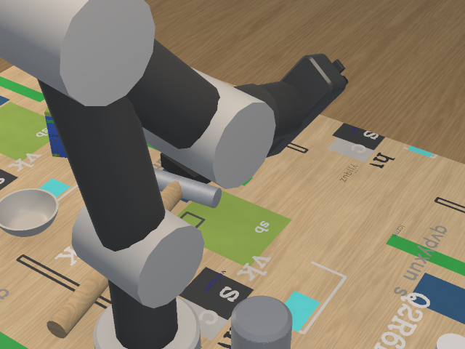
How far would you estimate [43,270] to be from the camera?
88.3cm

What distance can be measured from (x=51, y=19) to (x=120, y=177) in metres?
0.155

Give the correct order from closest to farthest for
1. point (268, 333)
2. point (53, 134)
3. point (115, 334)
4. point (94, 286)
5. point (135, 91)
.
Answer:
point (135, 91), point (268, 333), point (115, 334), point (94, 286), point (53, 134)

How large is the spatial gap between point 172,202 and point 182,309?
194 millimetres

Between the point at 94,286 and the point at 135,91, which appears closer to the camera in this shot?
the point at 135,91

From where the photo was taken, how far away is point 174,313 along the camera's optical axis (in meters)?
0.742

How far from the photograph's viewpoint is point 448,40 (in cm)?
279.6

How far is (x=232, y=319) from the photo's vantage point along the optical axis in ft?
2.141

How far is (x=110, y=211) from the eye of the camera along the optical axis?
619 millimetres

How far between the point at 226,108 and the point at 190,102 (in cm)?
4.0

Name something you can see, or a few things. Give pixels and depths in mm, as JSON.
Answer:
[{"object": "bowl", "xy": [27, 211], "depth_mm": 956}]

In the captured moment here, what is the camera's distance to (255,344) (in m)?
0.637

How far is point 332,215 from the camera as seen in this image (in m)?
0.959

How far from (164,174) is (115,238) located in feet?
1.127

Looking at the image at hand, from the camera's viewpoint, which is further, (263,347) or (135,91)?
(263,347)

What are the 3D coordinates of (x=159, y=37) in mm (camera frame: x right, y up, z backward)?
(-271, 508, -2812)

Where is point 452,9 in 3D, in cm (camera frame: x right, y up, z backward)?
(86.8, 65.0, -299.6)

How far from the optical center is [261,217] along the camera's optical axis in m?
0.957
